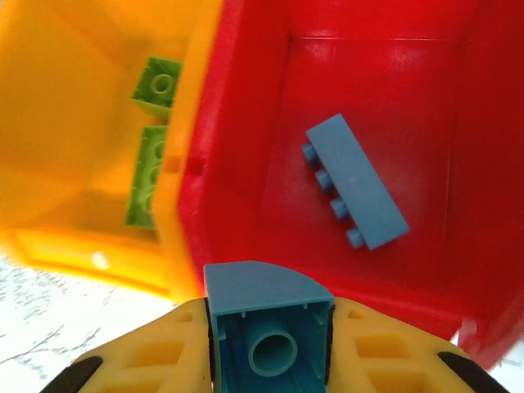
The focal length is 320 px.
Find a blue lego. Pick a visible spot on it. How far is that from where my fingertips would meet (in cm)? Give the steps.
Where the fingertips would meet: at (268, 318), depth ≈ 9.3 cm
Blue lego: at (364, 200), depth ≈ 14.3 cm
Forward = object depth − fingertip depth = 14.3 − 9.3 = 5.0 cm
Right of the fingertips ≈ 4.4 cm
Down from the fingertips ≈ -3.4 cm
Total distance = √(forward² + right² + down²) = √(5.0² + 4.4² + (-3.4)²) = 7.5 cm
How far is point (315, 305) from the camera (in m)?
0.083
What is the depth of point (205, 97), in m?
0.120
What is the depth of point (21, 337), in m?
0.202
